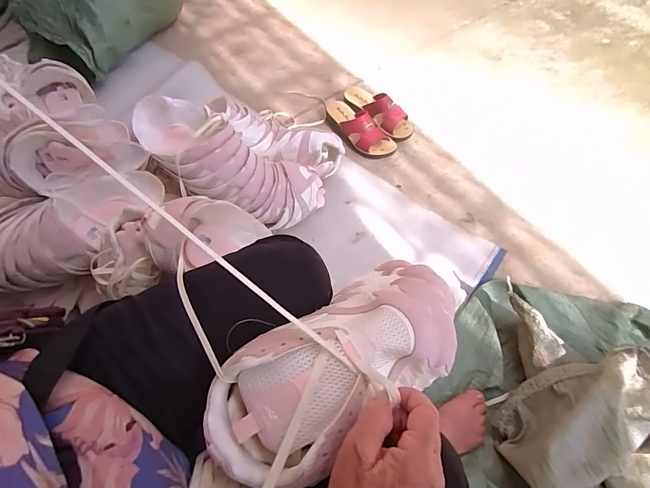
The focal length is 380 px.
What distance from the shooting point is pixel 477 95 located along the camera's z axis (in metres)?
1.261

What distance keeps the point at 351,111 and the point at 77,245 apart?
745 mm

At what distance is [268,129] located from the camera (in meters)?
0.877

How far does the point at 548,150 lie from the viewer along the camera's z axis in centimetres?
122.3

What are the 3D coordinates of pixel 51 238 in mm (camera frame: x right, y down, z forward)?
(-461, -9, 619)

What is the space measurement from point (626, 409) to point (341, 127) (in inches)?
31.95

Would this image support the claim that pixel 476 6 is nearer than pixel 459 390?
No

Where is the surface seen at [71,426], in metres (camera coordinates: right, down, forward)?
(-0.189, 0.135, 0.277)

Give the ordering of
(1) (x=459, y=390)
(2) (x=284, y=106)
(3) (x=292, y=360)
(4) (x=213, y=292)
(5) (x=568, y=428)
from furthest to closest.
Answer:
(2) (x=284, y=106) > (1) (x=459, y=390) > (5) (x=568, y=428) > (4) (x=213, y=292) > (3) (x=292, y=360)

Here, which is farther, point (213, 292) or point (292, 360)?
point (213, 292)

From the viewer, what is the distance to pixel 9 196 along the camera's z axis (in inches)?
28.39

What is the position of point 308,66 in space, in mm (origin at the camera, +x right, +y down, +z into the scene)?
(-53, -564, 1201)

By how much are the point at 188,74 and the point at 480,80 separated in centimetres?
91.9

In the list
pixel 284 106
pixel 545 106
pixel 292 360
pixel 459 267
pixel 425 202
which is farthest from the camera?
pixel 545 106

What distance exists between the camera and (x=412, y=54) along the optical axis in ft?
4.053

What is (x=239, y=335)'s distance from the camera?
354 mm

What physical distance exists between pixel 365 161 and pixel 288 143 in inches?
9.86

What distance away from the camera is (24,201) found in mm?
678

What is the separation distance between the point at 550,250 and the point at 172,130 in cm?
89.2

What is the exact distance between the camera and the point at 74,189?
2.256ft

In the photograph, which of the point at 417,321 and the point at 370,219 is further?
the point at 370,219

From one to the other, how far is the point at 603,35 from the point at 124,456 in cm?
172.4

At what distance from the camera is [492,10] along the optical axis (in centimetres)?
137.9
